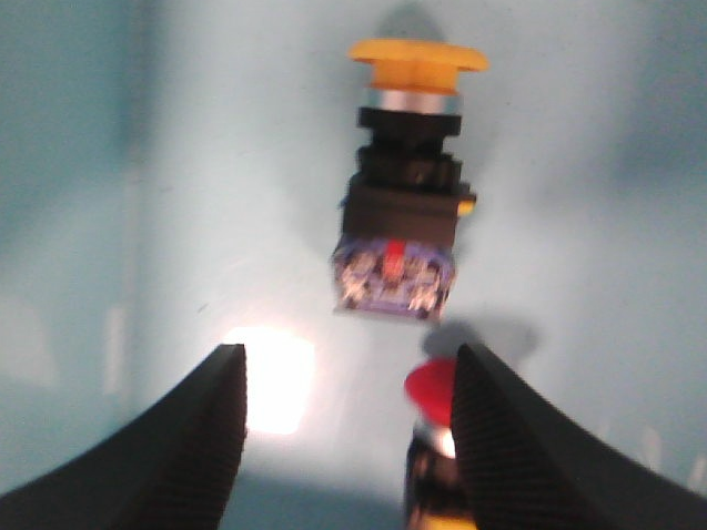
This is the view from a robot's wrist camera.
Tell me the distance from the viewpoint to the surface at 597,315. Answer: Roughly 7.4 in
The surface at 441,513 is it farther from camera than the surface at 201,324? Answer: Nope
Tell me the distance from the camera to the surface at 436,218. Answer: Roughly 6.1 in
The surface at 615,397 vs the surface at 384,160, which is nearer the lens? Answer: The surface at 384,160
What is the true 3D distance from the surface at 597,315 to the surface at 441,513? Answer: Roughly 3.3 in
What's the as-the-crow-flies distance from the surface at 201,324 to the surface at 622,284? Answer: Roughly 5.8 in
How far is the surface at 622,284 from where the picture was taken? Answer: Roughly 7.3 in
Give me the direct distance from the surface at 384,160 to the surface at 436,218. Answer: Roughly 0.9 in
